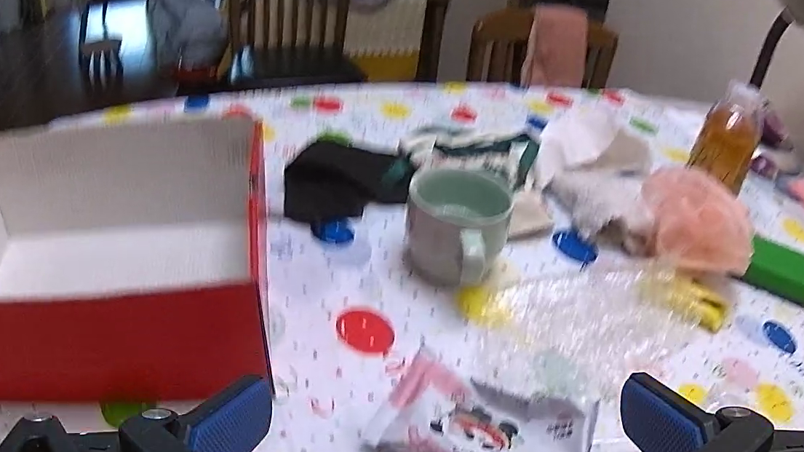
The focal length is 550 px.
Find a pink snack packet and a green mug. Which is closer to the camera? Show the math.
Pink snack packet: at (490, 434), depth ≈ 31.2 cm
Green mug: at (460, 230), depth ≈ 41.1 cm
Comparison: 31.2 < 41.1
Closer to the camera: pink snack packet
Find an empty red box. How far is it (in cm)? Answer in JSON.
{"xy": [89, 324], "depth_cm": 25.9}
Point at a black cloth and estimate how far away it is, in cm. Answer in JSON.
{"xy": [329, 186], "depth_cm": 53.3}
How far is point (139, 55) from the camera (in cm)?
269.5
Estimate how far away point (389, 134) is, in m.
0.66
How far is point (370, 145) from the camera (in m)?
0.63
